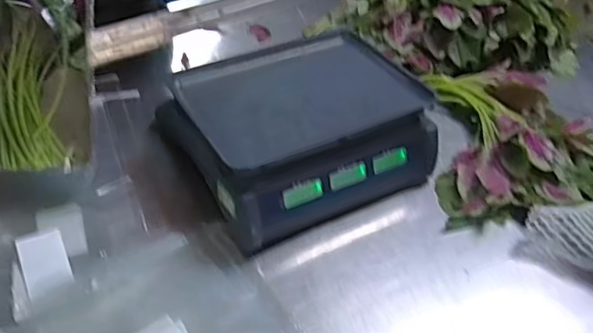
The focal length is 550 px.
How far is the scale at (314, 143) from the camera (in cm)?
83.7
